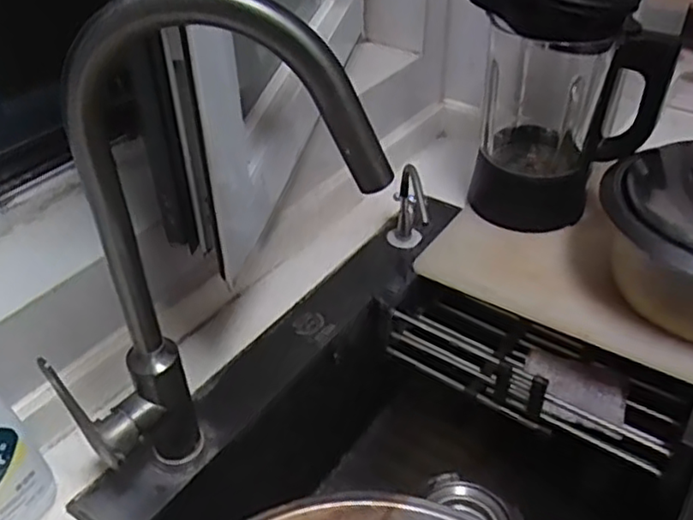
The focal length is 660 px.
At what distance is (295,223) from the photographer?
2.722 feet

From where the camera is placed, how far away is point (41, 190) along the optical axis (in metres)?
0.681

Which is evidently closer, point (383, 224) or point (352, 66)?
point (383, 224)

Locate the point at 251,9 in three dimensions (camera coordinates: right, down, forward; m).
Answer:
(-0.050, -0.133, 0.351)

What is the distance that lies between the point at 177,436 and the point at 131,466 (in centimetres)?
5.2

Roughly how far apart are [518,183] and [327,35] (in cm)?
35.4

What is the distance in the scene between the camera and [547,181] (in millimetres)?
810

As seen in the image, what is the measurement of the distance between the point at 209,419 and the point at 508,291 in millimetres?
358

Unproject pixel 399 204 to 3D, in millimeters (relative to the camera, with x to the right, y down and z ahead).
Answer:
(69, -73, 872)

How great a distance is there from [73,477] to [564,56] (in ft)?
2.099

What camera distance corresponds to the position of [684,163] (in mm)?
722

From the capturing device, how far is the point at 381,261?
823 millimetres

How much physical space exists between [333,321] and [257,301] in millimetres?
100

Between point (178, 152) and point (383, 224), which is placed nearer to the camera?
point (178, 152)

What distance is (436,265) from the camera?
0.797 metres

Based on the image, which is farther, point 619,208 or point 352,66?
point 352,66

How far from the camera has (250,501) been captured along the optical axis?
65.5 centimetres

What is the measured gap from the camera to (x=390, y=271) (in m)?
0.813

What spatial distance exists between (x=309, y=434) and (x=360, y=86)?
54.0 cm

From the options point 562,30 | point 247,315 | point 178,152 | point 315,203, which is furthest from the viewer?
point 315,203

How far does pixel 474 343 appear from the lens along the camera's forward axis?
2.727 ft

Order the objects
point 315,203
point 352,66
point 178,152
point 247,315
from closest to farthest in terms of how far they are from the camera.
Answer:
point 178,152, point 247,315, point 315,203, point 352,66

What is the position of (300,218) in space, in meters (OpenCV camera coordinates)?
(-0.058, -0.053, 0.832)
